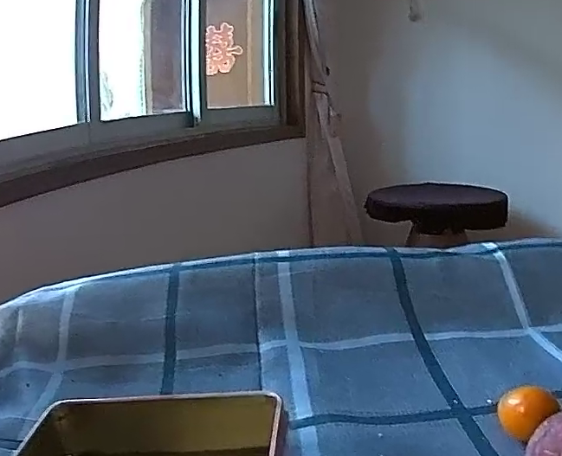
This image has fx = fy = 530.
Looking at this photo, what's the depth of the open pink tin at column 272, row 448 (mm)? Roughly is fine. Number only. 230
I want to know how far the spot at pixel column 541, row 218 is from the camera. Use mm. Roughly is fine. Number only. 2402
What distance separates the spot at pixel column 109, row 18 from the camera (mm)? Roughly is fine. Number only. 1595
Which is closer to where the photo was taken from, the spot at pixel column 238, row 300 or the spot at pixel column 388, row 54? spot at pixel column 238, row 300
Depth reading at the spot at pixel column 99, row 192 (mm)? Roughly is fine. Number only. 1486
